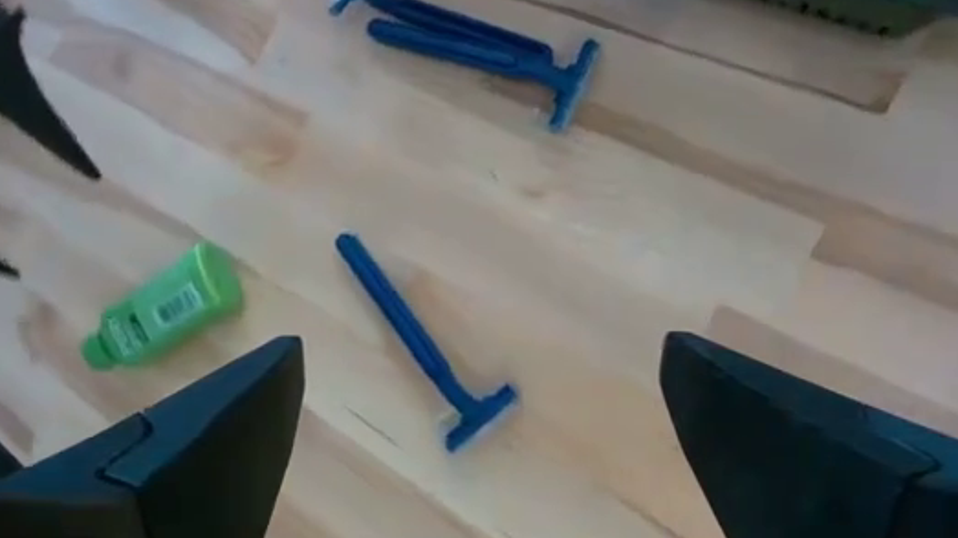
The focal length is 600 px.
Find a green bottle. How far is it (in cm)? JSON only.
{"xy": [193, 295], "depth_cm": 30.1}
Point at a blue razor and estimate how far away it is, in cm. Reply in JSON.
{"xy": [433, 32], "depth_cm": 28.8}
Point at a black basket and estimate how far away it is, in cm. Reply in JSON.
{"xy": [885, 10], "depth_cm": 19.8}
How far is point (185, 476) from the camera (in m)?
0.065
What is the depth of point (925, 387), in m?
0.208
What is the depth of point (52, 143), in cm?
26.8
